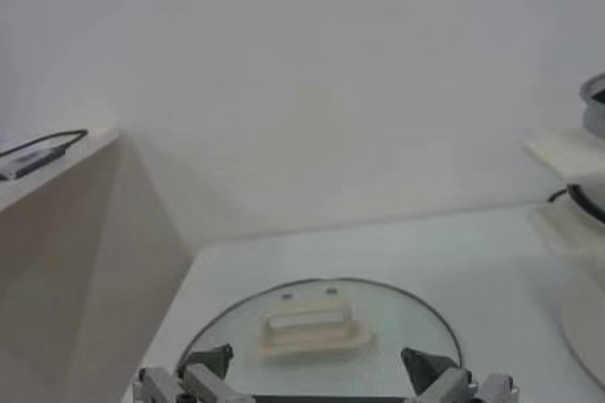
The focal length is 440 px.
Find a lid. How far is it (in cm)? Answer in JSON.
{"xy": [319, 332], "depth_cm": 40.5}
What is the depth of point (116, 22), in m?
0.57
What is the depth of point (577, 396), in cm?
34.7
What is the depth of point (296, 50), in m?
0.57
